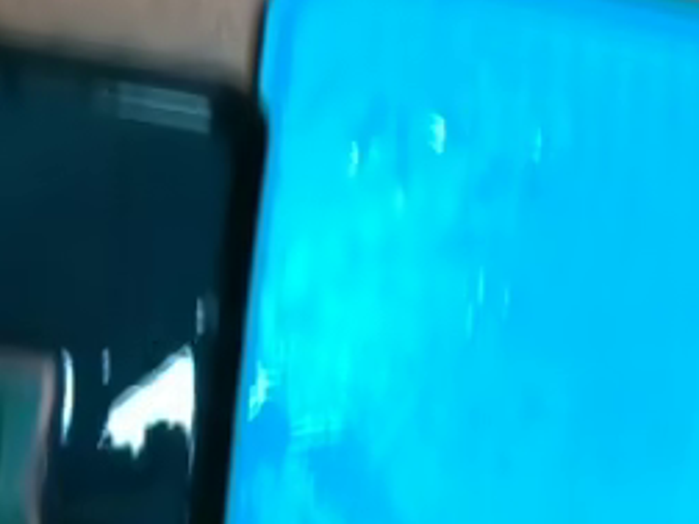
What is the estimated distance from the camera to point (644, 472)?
1.448ft

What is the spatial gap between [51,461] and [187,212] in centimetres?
12.0

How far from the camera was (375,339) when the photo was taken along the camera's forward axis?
41.1cm

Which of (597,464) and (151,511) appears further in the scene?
(597,464)

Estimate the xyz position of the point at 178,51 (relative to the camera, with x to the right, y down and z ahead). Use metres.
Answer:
(-0.077, -0.094, 0.406)

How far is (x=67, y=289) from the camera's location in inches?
14.69

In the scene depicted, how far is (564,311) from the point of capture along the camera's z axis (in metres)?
0.440

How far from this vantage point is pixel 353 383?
15.97 inches

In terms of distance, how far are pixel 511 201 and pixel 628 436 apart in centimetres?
12.7

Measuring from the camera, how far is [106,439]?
0.369m

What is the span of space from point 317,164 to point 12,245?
0.139 metres

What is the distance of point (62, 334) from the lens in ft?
1.214

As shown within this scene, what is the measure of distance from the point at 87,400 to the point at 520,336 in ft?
0.661

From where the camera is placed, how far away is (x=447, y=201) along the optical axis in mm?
431

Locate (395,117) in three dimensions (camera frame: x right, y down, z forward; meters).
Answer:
(0.021, -0.067, 0.429)

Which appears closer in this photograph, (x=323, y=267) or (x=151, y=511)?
(x=151, y=511)

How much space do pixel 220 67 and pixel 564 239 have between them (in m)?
0.183

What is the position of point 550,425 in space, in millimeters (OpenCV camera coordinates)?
(94, 78, 430)

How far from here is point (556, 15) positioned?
45.9cm

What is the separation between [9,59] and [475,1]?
0.722 feet
